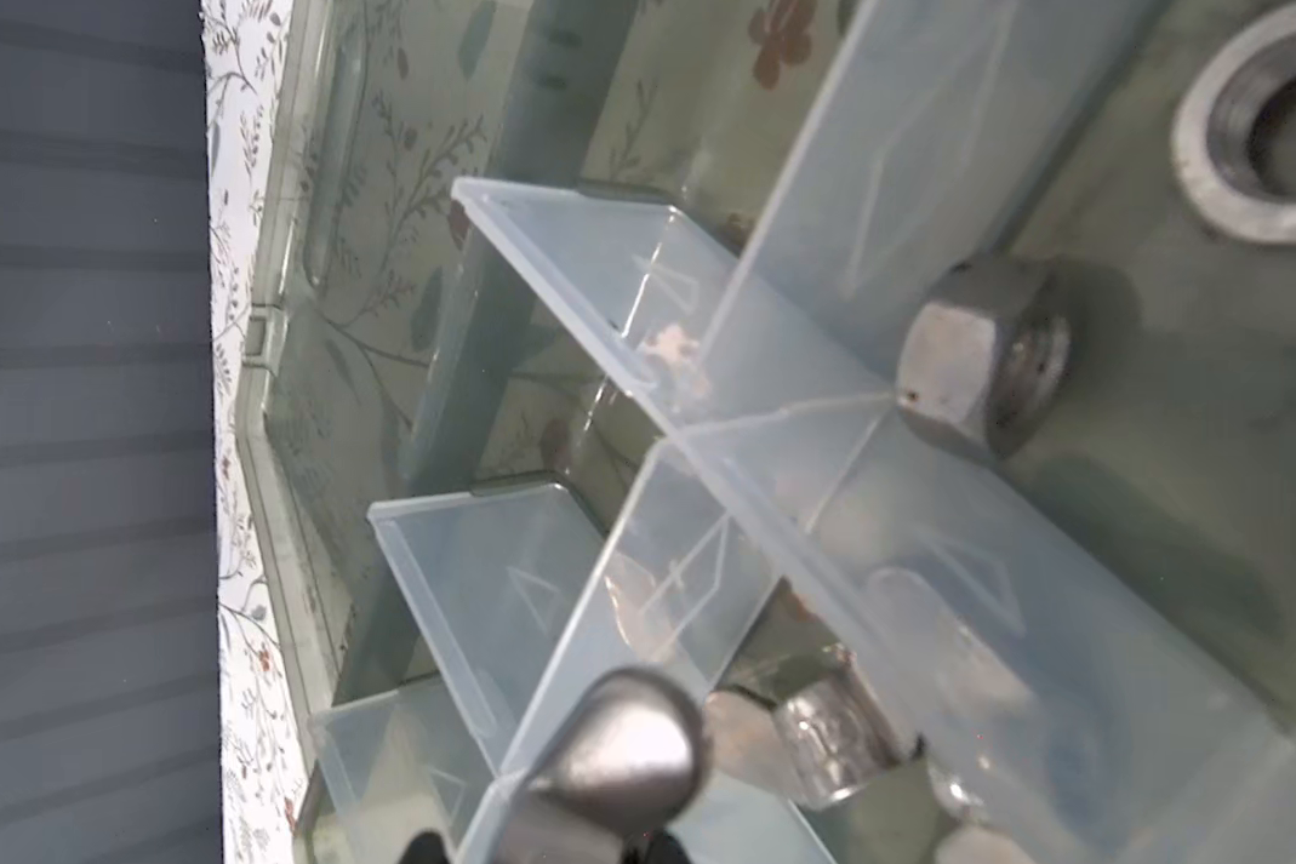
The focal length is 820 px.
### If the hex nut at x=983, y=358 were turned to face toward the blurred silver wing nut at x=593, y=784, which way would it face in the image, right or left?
Left.

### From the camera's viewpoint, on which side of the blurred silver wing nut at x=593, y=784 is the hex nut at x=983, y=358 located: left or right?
Right.

